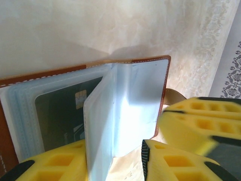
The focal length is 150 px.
Prompt: On the wrist camera, does the arm need to shift up or down to be pointed dead at the dark card seen at (62, 117)?
Response: up

Prompt: How far to the side of the end effector does the dark card seen at (62, 117) lie (millimetres)?
Response: left: 34

Prompt: How far into the scene is the dark card seen at (62, 117), counting from the camera (millimetres)? Leave out the unit.
Response: 88

